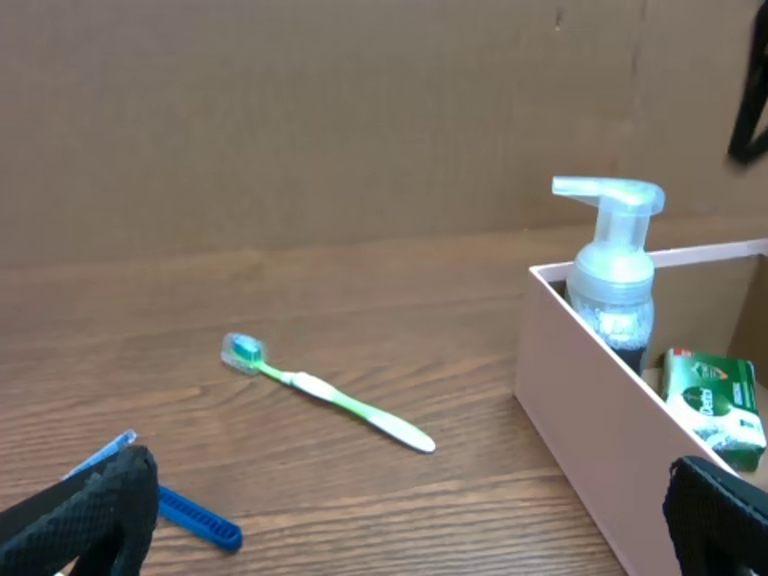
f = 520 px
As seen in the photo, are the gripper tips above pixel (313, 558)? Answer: Yes.
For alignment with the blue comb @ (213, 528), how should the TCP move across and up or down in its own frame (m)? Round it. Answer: In the end effector's frame, pointing the fingers straight at the blue comb @ (213, 528) calls for a shift of 0.11 m to the left and 0.16 m down.
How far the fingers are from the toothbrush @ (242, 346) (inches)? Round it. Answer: Straight-line range from the fingertips to the toothbrush @ (242, 346): 13 in.
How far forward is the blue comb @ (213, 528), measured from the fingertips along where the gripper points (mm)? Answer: Along the gripper's pointing direction, the blue comb @ (213, 528) lies ahead of the fingertips by 118 mm.
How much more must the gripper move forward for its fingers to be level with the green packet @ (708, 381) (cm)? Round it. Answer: The remaining forward travel before the fingers are even with the green packet @ (708, 381) is 21 cm.
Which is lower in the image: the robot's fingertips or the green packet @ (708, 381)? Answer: The robot's fingertips are lower in the image.
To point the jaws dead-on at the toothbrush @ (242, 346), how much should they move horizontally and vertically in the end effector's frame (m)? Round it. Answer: To line the gripper up with the toothbrush @ (242, 346) in its own frame, it should move 0.13 m to the left and 0.14 m down.
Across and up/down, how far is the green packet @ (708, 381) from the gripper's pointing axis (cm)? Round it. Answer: The alignment correction needed for the green packet @ (708, 381) in the gripper frame is 19 cm to the right and 13 cm down.
